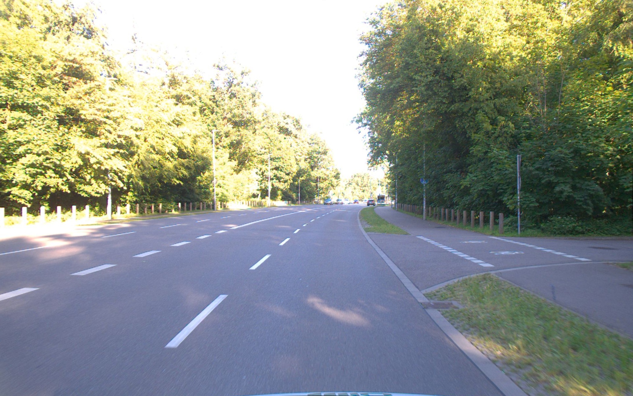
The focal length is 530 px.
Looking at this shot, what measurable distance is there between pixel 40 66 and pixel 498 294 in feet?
93.5

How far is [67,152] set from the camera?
29590 mm

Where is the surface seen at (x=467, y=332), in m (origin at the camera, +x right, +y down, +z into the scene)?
(1.74, 1.56, 6.32)

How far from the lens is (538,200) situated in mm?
22077

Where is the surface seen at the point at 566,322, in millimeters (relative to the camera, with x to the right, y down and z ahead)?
(3021, 1494, 6557)

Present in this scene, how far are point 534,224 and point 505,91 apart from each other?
7811 mm

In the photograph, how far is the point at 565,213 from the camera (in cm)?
2310

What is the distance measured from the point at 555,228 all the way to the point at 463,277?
13186 millimetres

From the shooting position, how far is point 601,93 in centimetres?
2140

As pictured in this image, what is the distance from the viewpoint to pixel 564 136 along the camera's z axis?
23.7m

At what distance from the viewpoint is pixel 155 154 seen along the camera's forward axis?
40.3 m

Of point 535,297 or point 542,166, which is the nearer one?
point 535,297

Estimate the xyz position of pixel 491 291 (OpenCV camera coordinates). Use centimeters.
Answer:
(265, 144, 831)

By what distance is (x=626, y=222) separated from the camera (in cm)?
2170

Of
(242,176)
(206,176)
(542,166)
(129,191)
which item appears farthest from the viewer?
(242,176)

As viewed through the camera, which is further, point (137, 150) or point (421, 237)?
point (137, 150)

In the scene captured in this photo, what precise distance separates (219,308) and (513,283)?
5.29 meters

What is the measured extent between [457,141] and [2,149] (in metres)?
25.4

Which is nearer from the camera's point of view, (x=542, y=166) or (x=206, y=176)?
(x=542, y=166)

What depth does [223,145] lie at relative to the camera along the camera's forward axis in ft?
247

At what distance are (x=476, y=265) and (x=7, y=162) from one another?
24.6 meters

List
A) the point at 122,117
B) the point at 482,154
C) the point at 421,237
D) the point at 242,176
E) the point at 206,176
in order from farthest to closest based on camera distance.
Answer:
the point at 242,176 > the point at 206,176 > the point at 122,117 > the point at 482,154 > the point at 421,237

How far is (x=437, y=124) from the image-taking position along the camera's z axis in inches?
1272
